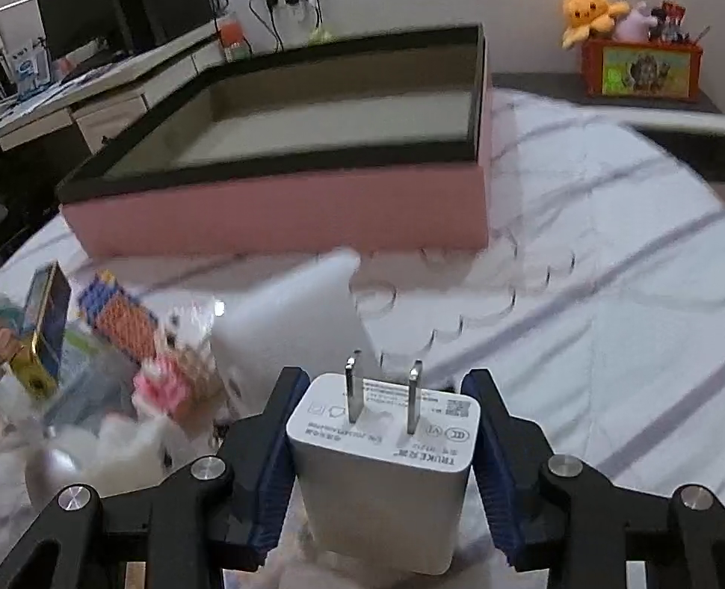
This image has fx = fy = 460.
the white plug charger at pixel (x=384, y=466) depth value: 8cm
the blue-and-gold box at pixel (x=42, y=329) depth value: 16cm
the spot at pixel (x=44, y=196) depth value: 158cm
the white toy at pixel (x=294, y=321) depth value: 14cm
